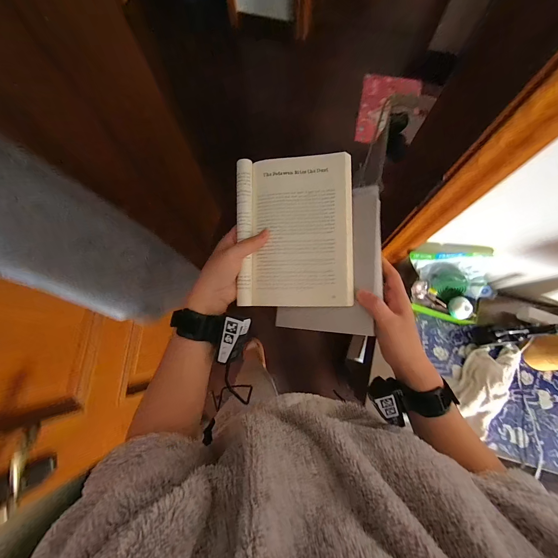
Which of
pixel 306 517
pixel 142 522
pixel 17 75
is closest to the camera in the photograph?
pixel 142 522

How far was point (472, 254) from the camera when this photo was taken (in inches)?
25.97

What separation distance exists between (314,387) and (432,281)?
0.912 meters

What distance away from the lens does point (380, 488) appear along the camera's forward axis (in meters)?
0.211

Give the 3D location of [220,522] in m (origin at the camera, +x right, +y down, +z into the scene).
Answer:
(-0.041, 0.172, 0.189)

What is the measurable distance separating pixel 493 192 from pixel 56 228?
1.143 metres

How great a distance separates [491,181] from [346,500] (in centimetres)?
52.0

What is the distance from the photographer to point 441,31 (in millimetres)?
1616

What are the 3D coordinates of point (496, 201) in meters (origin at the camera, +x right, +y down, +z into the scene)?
(0.712, -0.253, 0.876)

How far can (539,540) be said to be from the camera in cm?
20.4

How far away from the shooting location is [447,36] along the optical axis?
1597 mm

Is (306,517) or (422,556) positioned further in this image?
(306,517)

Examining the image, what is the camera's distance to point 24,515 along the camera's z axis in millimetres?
476

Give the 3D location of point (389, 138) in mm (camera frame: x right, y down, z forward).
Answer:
(491, -628, 1191)

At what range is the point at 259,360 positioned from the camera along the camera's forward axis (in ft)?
4.450

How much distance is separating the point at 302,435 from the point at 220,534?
0.115 m

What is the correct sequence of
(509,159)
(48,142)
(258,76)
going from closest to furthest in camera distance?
1. (509,159)
2. (48,142)
3. (258,76)

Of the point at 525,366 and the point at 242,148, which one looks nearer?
the point at 525,366

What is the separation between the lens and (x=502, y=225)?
88.5 centimetres

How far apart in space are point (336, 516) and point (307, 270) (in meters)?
0.246

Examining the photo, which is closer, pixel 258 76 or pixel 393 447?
pixel 393 447

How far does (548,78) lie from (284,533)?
498 millimetres

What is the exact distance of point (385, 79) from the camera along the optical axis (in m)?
1.656
